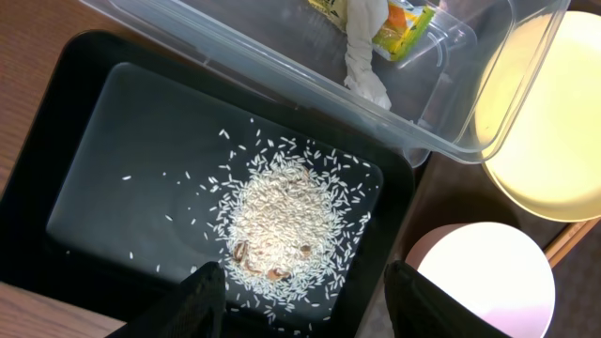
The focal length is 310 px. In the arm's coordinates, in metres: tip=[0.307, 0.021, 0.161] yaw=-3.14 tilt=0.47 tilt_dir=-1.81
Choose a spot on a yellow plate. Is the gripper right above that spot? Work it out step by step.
Yellow plate: pixel (543, 168)
Spot straight below the gripper: (278, 210)
Gap right in the picture ≈ 0.249 m
Gap up in the picture ≈ 0.038 m
Picture right, in the arm's axes = (cos(yaw), sin(yaw)) = (cos(-3.14), sin(-3.14)) = (-1.000, -0.002)
Picture up, in the arm's axes = (-sin(yaw), cos(yaw)) = (0.002, -1.000)
Move = gap right × picture right + gap up × picture up = 0.249 × (-1.000, -0.002) + 0.038 × (0.002, -1.000) = (-0.249, -0.038) m
Goal = tip + move = (0.307, 0.021) + (-0.249, -0.038) = (0.058, -0.017) m
Distance to move = √((-0.249)² + (-0.038)²) = 0.252 m
Lined up (within 0.02 m)? 0.252 ≥ 0.02, so no
